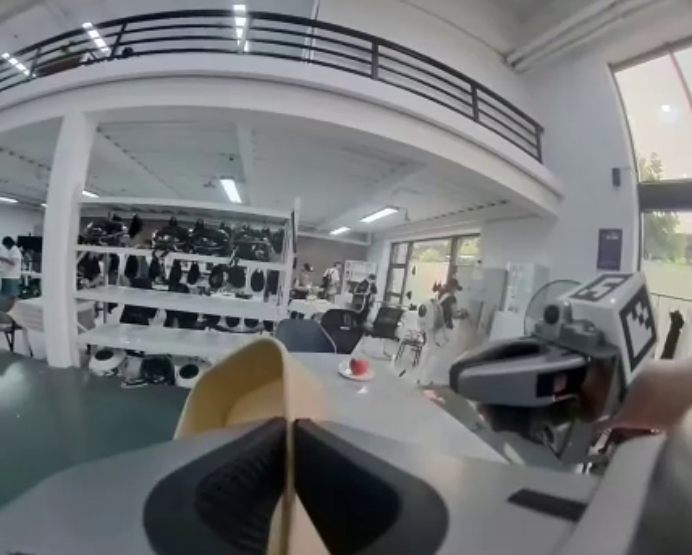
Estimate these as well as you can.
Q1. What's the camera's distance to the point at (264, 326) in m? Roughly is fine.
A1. 2.4 m

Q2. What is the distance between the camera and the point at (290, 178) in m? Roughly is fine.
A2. 3.8 m

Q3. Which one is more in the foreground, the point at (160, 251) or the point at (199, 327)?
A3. the point at (160, 251)

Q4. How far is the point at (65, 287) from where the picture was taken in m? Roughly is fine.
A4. 1.2 m

